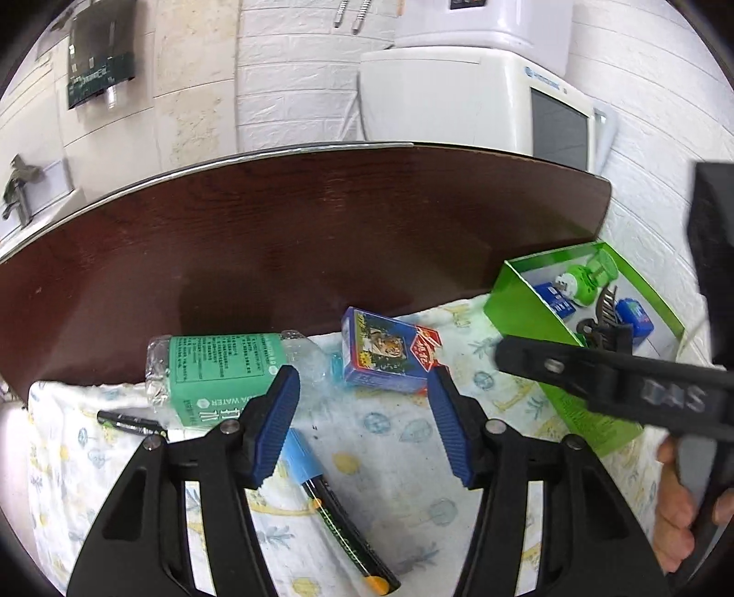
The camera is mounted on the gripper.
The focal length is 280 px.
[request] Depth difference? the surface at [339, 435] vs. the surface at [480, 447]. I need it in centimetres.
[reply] 11.7
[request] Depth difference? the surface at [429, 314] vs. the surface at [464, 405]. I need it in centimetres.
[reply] 16.6
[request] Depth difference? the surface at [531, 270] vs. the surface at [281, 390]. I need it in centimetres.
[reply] 17.6
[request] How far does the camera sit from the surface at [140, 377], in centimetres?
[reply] 17.3
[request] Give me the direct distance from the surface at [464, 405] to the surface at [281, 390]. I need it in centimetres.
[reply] 6.3
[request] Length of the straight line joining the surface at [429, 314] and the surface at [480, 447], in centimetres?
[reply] 18.8
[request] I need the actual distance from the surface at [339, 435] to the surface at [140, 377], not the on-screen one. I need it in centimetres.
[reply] 17.6
